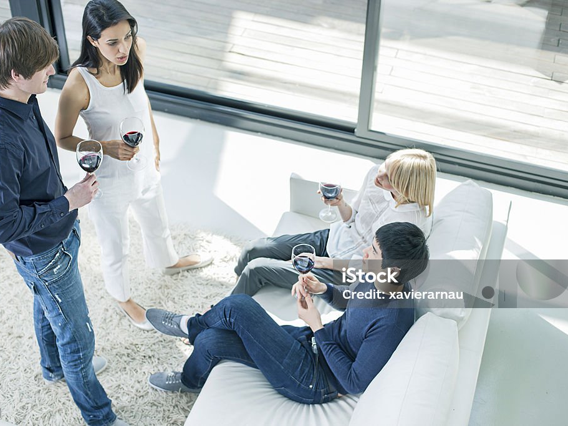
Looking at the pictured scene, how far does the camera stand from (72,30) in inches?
178

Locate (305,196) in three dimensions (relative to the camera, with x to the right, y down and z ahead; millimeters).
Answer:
(105, -81, 3181)

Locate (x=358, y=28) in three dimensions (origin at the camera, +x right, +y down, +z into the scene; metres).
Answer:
(0.43, -1.07, 3.83)

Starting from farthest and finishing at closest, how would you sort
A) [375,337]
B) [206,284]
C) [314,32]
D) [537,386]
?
1. [314,32]
2. [206,284]
3. [537,386]
4. [375,337]

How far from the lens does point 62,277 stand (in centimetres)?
230

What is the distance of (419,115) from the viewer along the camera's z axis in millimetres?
4084

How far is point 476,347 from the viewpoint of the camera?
7.58ft

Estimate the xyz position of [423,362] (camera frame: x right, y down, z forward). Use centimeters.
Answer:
(43, 46, 205)

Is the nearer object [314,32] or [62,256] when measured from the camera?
[62,256]

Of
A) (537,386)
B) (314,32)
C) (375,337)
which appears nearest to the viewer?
(375,337)

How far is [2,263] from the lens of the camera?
3.40 meters

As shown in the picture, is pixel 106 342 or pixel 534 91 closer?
pixel 106 342

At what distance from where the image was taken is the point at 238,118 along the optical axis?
4.44 meters

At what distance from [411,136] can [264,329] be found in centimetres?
216

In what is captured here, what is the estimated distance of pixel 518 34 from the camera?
3.58 m

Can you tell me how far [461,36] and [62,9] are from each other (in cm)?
264

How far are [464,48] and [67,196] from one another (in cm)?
249

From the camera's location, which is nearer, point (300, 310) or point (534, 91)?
point (300, 310)

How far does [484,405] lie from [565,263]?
1070 mm

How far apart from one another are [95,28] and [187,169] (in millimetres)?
1724

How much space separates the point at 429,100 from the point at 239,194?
1288 millimetres

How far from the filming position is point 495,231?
9.57 feet

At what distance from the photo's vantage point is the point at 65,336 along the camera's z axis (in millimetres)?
2418
